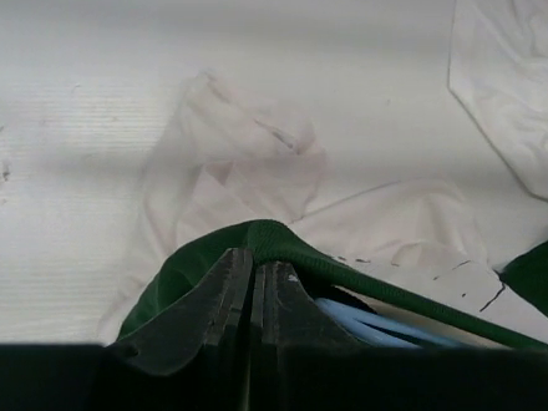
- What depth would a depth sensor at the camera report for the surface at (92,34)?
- 401 mm
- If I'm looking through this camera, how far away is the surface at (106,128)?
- 397 mm
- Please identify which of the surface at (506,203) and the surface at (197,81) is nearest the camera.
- the surface at (197,81)
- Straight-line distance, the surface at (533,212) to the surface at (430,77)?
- 173 mm
